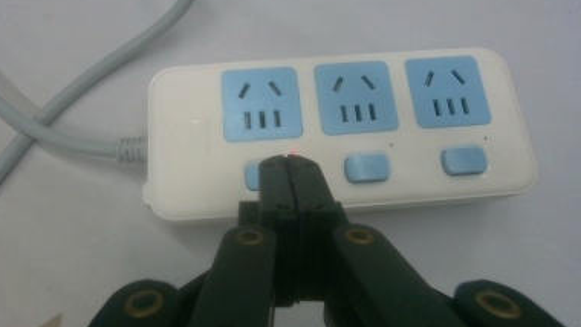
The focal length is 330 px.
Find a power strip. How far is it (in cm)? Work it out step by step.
Position in the image: (404, 118)
Opposite edges: (148, 144), (521, 123)
Size in the image = sqrt((521 - 148)^2 + (144 - 123)^2) = 374 px
True size ≈ 16.4 cm
Depth = focal length * true size / size in the image = 330 * 16.4 / 374 = 14.5 cm
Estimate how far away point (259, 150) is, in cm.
14.1
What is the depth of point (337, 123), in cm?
14.4
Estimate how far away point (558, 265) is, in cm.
16.0
